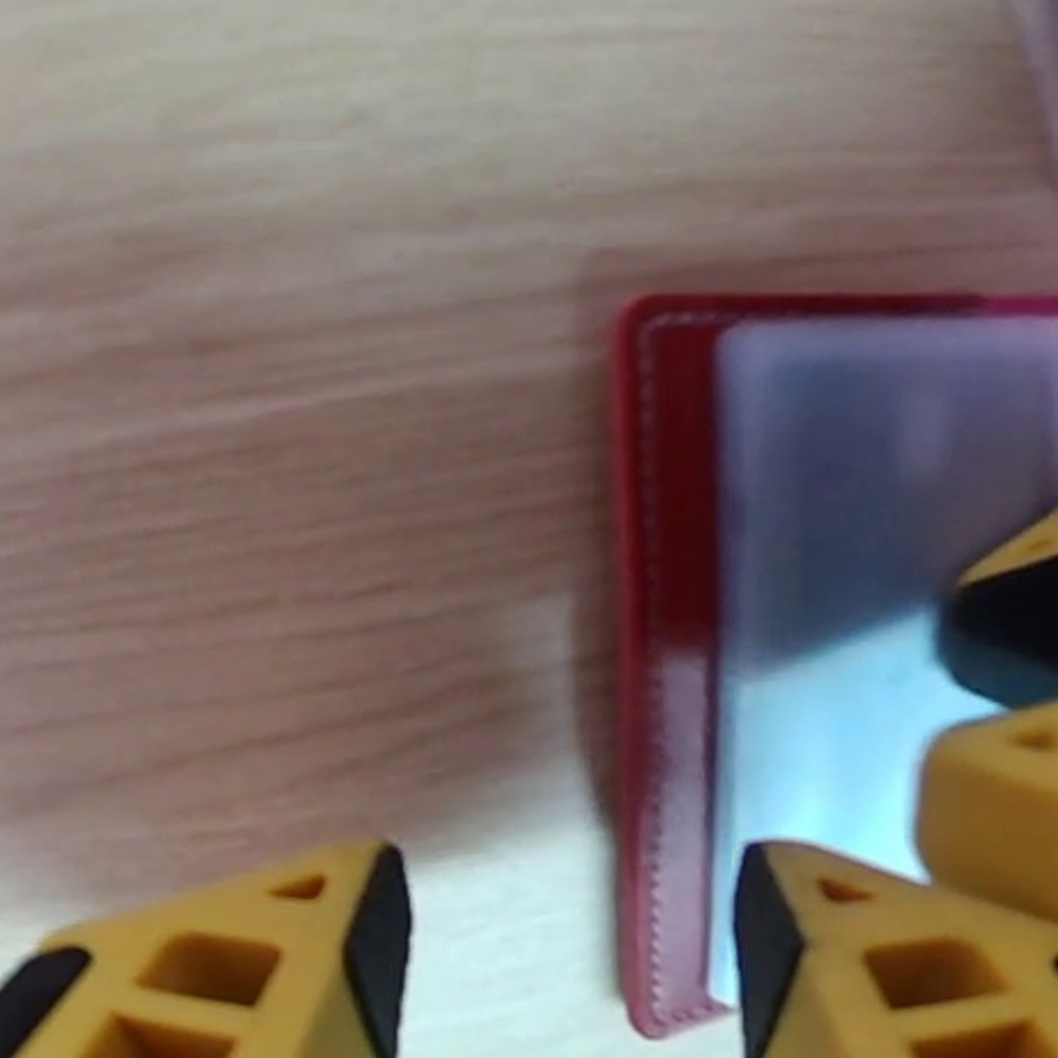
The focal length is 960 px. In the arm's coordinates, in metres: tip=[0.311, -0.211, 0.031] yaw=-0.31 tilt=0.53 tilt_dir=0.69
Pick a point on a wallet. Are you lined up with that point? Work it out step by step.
Wallet: pixel (818, 451)
Going straight down, the gripper lands at: (514, 785)
Gap right in the image ≈ 0.039 m
Gap up in the image ≈ 0.041 m
Image right, in the arm's axes = (cos(yaw), sin(yaw)) = (cos(-0.31), sin(-0.31)) = (0.952, -0.305)
Image up, in the arm's axes = (-sin(yaw), cos(yaw)) = (0.305, 0.952)
Move = gap right × image right + gap up × image up = 0.039 × (0.952, -0.305) + 0.041 × (0.305, 0.952) = (0.050, 0.027) m
Goal = tip + move = (0.311, -0.211) + (0.050, 0.027) = (0.361, -0.184) m
Distance to move = √(0.050² + 0.027²) = 0.057 m
Lined up (within 0.02 m)? 0.057 ≥ 0.02, so no
